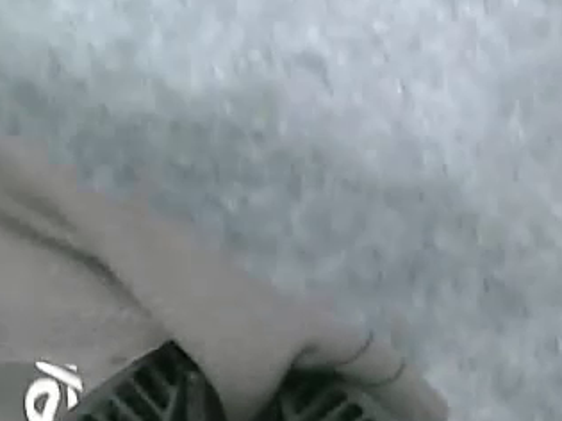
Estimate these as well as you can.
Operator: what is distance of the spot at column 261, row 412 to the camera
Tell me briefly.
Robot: The distance between the lens and the spot at column 261, row 412 is 123 millimetres.
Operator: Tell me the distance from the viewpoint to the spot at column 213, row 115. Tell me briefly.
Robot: The camera sees the spot at column 213, row 115 at a depth of 253 millimetres.
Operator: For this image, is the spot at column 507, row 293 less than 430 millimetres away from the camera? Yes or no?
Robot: Yes
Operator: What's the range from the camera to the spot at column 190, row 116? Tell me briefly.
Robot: The estimated depth of the spot at column 190, row 116 from the camera is 252 millimetres.
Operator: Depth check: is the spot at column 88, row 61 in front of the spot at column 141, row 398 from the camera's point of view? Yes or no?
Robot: No
